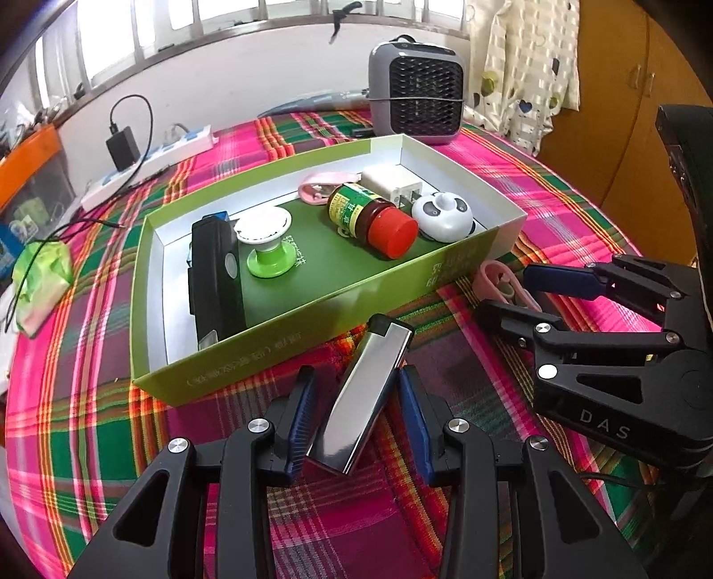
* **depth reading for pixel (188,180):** 25 cm
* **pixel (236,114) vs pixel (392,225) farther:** Pixel (236,114)
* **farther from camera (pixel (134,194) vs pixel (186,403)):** Pixel (134,194)
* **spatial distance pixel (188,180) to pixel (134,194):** 11 cm
